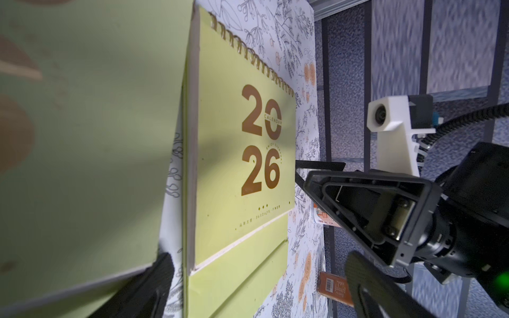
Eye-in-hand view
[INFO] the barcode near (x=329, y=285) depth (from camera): 38 cm
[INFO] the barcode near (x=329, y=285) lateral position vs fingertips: right 16 cm
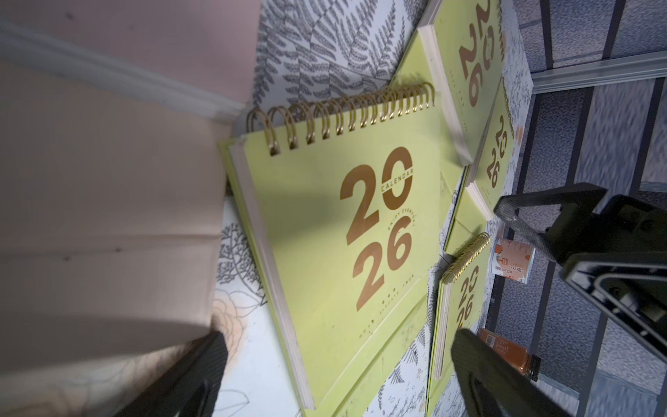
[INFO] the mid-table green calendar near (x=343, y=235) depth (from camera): 12 cm
